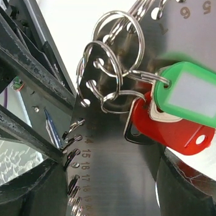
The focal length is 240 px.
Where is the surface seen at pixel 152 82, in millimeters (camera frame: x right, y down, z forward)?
(18, -11, 100)

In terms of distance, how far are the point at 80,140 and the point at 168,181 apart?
0.148 ft

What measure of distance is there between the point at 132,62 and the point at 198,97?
0.032m

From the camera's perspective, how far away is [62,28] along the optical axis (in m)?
0.368

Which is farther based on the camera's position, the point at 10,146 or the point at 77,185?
the point at 10,146

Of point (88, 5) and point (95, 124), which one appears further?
point (88, 5)

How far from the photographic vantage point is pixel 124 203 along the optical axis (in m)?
0.132

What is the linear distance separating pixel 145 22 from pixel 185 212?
6.9 centimetres

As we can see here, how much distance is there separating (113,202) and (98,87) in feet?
0.218

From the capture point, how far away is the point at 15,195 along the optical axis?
0.072 meters

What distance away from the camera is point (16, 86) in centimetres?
45.2

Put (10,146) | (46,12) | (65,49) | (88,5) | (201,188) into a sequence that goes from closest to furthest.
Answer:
(201,188) → (88,5) → (65,49) → (46,12) → (10,146)

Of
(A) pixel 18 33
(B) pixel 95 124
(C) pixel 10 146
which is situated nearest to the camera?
(B) pixel 95 124

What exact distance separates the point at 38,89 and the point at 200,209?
3.36 inches

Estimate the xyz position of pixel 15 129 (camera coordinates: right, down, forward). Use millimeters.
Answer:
(-40, 9, 106)

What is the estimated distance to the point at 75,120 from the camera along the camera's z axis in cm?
11.1

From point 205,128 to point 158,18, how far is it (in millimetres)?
55

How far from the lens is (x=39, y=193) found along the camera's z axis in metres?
0.081

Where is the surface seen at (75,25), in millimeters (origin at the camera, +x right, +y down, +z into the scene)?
(-46, -115, 346)

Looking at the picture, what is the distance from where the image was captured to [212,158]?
205 millimetres

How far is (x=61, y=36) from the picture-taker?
371 millimetres

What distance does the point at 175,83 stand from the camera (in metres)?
0.099

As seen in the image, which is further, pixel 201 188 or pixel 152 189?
pixel 152 189
